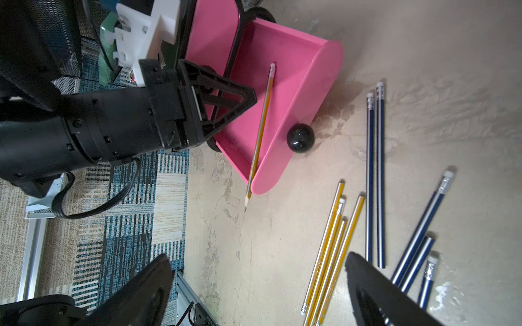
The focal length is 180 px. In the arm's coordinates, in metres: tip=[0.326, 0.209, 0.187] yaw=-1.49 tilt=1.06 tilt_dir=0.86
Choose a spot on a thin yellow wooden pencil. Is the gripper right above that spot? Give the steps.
Thin yellow wooden pencil: pixel (261, 127)
Spot straight below the gripper: (383, 233)
Gap right in the image: about -0.105 m
Gap up in the image: about 0.125 m
Image right, in the arm's axes = (cos(yaw), sin(yaw)) = (cos(-1.49), sin(-1.49)) = (0.081, -0.997)
Image up, in the arm's axes = (-sin(yaw), cos(yaw)) = (0.997, 0.081)
Move = gap right * image right + gap up * image up = -0.105 * (0.081, -0.997) + 0.125 * (0.997, 0.081) = (0.116, 0.115) m
New position = tip + move = (0.326, 0.209) + (0.116, 0.115) = (0.442, 0.324) m
Distance to move = sqrt(0.116^2 + 0.115^2) = 0.163 m
Lined up (within 0.02 m)? 0.163 >= 0.02, so no
